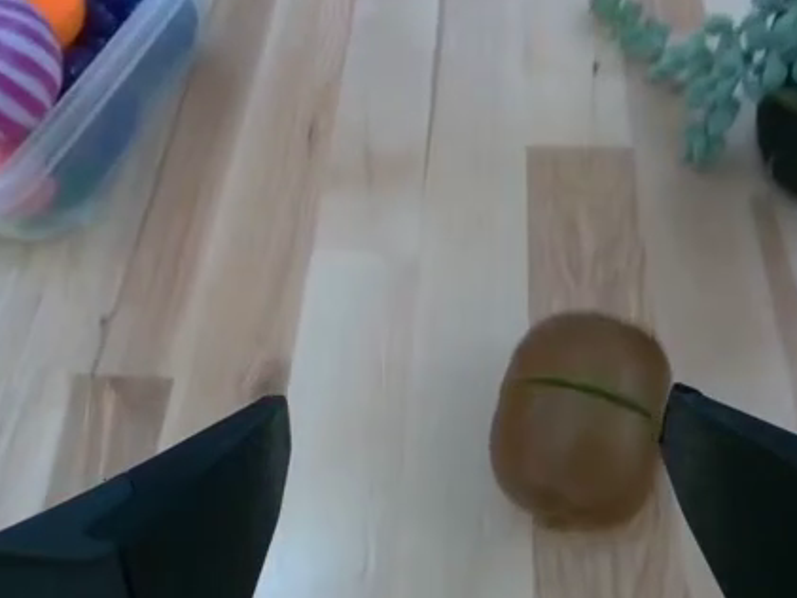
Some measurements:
Moving from the tupperware @ <74, 154> to the brown kiwi @ <574, 449>, does the horizontal pixel coordinate increase?
Answer:
Yes
Which half of the photo could you skip when looking for the brown kiwi @ <574, 449>, left or right?
Answer:
Left
By the rule that equal-sized things look smaller with distance, which of two equal-sized objects at these positions would seem smallest, the tupperware @ <74, 154> or the brown kiwi @ <574, 449>?
Answer:
The tupperware
Lowering the maximum range of a depth filter until one of the brown kiwi @ <574, 449> or the tupperware @ <74, 154> is dropped, which goes first?
Answer:
The tupperware
If y counts upward from the bottom of the image, does min(y of the tupperware @ <74, 154>, y of the brown kiwi @ <574, 449>) equal the y of the tupperware @ <74, 154>?
Answer:
No
Of the two upright gridlines in a rule-of-thirds overlay, which one, left or right, is closer to the tupperware @ <74, 154>?
Answer:
Left
